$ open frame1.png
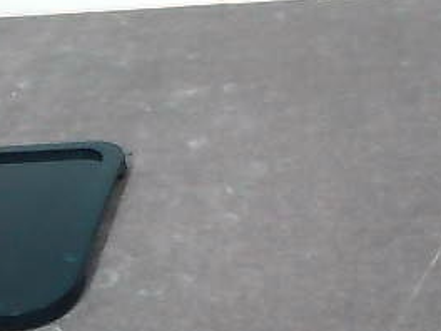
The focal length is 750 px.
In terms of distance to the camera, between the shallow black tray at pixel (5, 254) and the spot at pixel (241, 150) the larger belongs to the spot at pixel (241, 150).
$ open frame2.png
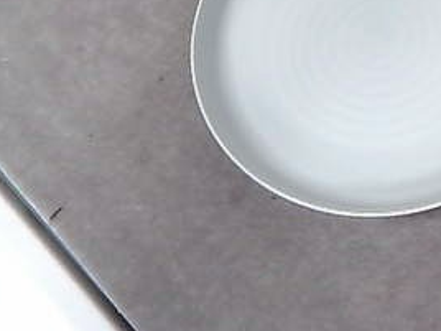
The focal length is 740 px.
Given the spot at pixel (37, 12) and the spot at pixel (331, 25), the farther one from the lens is the spot at pixel (37, 12).
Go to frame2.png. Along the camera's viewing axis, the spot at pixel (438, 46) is 350 mm out.
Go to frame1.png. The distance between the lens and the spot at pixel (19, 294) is 335 mm.
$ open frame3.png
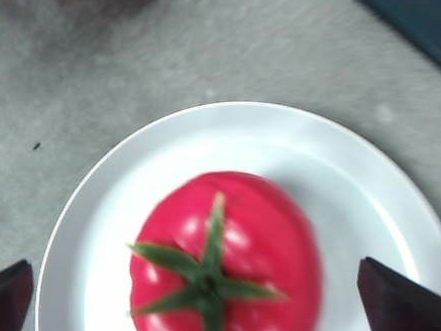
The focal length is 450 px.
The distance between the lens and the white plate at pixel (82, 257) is 227 mm.
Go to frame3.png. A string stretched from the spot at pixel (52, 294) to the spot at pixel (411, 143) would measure 187 mm.
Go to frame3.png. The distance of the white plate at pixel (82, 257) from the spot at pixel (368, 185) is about 143 mm.
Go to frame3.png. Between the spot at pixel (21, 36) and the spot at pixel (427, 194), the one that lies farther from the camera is the spot at pixel (21, 36).
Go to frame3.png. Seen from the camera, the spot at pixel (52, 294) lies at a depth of 217 mm.
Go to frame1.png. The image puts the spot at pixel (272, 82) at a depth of 537 mm.
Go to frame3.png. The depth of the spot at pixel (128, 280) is 224 mm.
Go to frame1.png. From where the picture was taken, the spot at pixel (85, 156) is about 452 mm away.
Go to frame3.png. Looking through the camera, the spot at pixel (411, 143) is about 221 mm away.
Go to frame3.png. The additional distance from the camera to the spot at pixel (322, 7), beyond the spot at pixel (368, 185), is 37 mm.
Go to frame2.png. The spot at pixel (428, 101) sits 345 mm from the camera.
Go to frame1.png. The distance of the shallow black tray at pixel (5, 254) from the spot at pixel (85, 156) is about 101 mm.
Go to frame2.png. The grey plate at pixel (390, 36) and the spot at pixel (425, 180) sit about 74 mm from each other.
